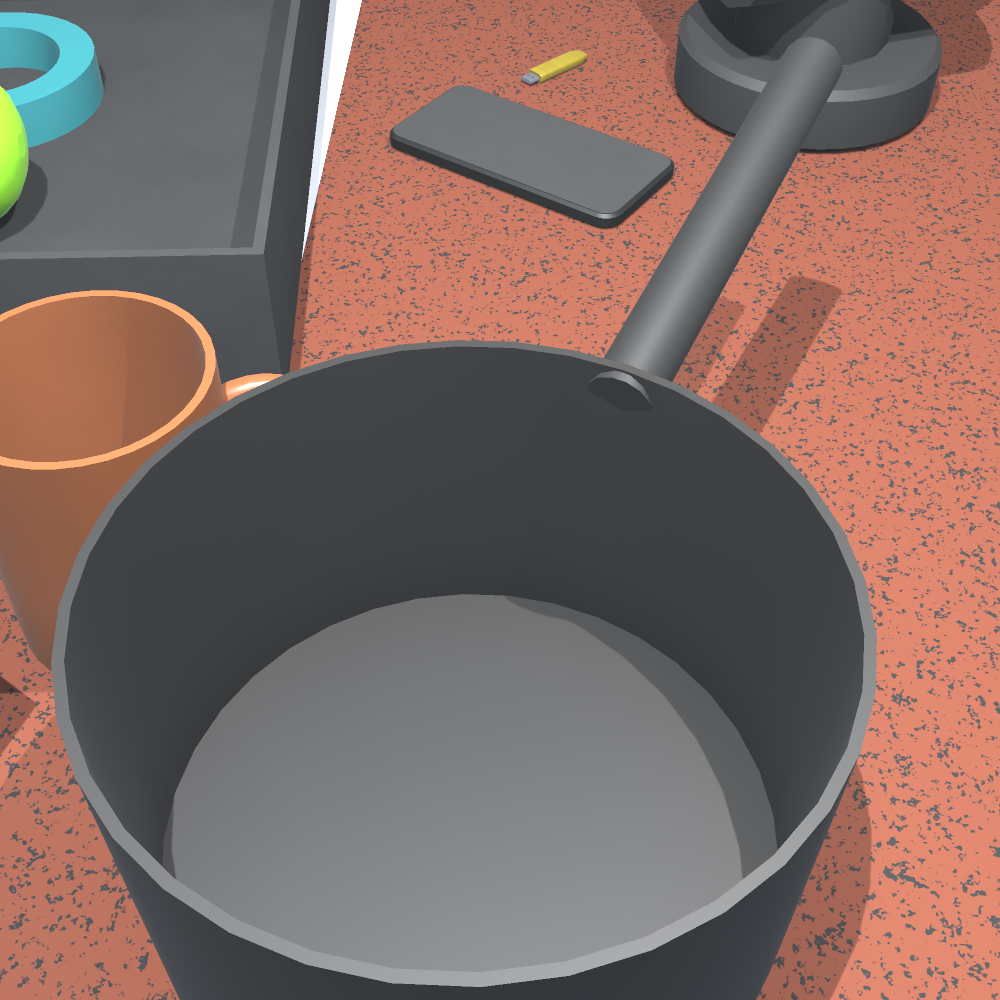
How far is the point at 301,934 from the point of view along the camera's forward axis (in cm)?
37.9

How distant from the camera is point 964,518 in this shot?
502mm

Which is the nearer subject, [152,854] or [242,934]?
[242,934]

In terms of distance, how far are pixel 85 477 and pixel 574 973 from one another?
0.20 meters

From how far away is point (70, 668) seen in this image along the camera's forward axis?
31.4 centimetres

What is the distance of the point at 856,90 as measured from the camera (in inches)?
26.15

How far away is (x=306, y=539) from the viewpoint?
1.394ft

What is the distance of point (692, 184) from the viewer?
666mm

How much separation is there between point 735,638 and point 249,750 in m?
0.16

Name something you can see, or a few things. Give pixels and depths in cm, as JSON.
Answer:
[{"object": "plug", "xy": [555, 67], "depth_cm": 74.0}, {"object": "pot", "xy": [479, 660], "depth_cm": 44.8}]

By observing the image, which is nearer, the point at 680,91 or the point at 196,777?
the point at 196,777

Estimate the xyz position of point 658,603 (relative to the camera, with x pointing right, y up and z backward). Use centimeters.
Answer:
(5.3, -3.5, -43.7)

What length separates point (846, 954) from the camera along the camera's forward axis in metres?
0.38

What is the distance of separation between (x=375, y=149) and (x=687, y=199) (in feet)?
0.55

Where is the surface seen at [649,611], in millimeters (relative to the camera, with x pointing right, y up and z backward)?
(51, -38, -443)

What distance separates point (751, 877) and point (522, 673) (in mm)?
180

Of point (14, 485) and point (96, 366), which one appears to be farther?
point (96, 366)

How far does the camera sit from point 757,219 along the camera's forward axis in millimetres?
429
